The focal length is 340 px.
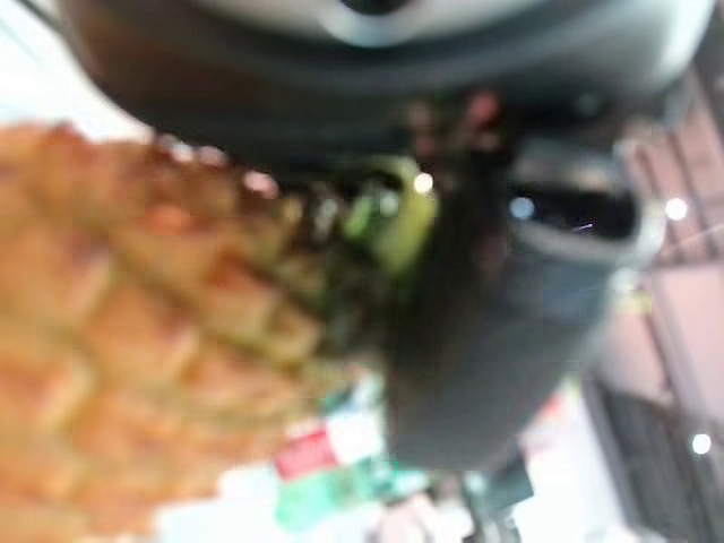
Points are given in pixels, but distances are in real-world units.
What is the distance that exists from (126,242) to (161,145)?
2.8 cm

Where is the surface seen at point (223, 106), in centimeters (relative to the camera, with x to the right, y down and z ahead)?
(-2.3, -2.6, 5.1)

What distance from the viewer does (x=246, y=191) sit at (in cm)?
8.2

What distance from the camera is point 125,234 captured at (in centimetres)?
6.6

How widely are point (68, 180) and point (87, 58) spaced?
3.2 centimetres

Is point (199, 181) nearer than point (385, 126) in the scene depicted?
No

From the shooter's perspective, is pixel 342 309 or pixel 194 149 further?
pixel 342 309

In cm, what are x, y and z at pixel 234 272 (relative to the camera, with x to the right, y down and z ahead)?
(-3.0, -0.2, 7.1)

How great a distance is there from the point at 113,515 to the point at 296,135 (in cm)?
9.0

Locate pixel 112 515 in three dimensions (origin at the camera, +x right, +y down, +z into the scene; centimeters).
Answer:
(-5.9, 5.1, 7.4)

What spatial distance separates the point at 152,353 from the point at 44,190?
38 mm

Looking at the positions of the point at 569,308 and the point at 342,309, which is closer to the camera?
the point at 569,308

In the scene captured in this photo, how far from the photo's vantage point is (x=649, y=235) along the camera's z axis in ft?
0.161

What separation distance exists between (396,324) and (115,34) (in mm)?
67

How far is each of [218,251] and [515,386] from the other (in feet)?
0.208

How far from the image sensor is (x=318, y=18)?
4.1 cm

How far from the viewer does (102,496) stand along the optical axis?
69 mm

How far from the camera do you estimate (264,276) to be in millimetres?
75

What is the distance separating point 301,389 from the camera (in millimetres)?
82

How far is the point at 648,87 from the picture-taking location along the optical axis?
0.049 m

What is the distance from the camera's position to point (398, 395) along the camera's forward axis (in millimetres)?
73
